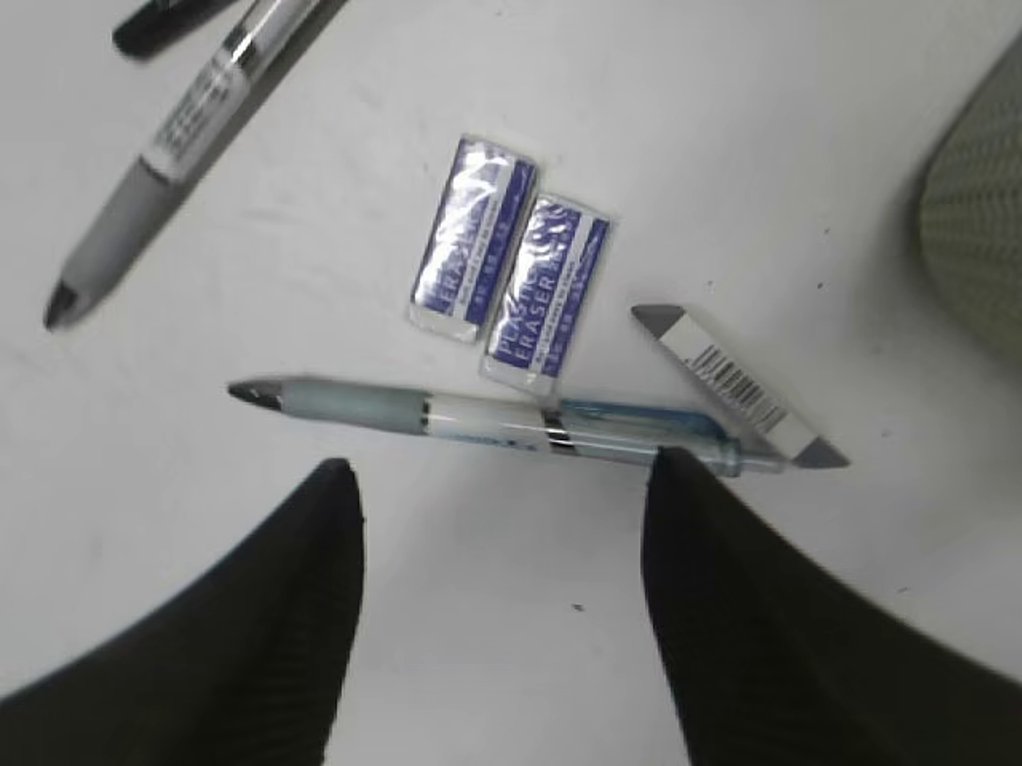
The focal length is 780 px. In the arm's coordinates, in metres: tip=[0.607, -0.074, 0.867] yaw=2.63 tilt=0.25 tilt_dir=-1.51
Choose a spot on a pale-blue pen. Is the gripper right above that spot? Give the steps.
Pale-blue pen: pixel (479, 418)
Going straight down, the gripper lands at: (543, 385)
Offset right in the image ≈ -0.017 m
Offset up in the image ≈ -0.010 m
Image right, in the arm's axes = (cos(yaw), sin(yaw)) = (cos(2.63), sin(2.63)) = (-0.872, 0.490)
Image up, in the arm's axes = (-sin(yaw), cos(yaw)) = (-0.490, -0.872)
Move = offset right × image right + offset up × image up = -0.017 × (-0.872, 0.490) + (-0.010) × (-0.490, -0.872) = (0.020, 0.000) m
Target = tip + move = (0.607, -0.074) + (0.020, 0.000) = (0.627, -0.074) m
Length of the move = √(0.020² + 0.000²) = 0.02000 m
Lined up (within 0.02 m)? 0.02000 ≥ 0.02, so no
